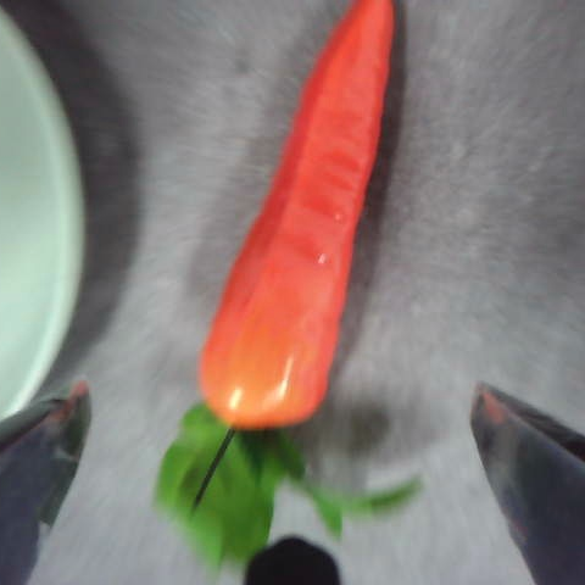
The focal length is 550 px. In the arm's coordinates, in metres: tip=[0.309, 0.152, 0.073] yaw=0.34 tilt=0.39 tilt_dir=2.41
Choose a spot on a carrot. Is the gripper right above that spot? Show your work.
Carrot: pixel (299, 244)
Where the gripper would land: (303, 373)
Error right in the picture ≈ -0.002 m
Error up in the picture ≈ 0.038 m
Picture right, in the arm's axes = (cos(yaw), sin(yaw)) = (cos(0.34), sin(0.34)) = (0.943, 0.333)
Picture up, in the arm's axes = (-sin(yaw), cos(yaw)) = (-0.333, 0.943)
Move = error right × picture right + error up × picture up = -0.002 × (0.943, 0.333) + 0.038 × (-0.333, 0.943) = (-0.015, 0.035) m
Goal = tip + move = (0.309, 0.152) + (-0.015, 0.035) = (0.294, 0.187) m
Length of the move = √((-0.015)² + 0.035²) = 0.038 m
Lined up (within 0.02 m)? 0.038 ≥ 0.02, so no
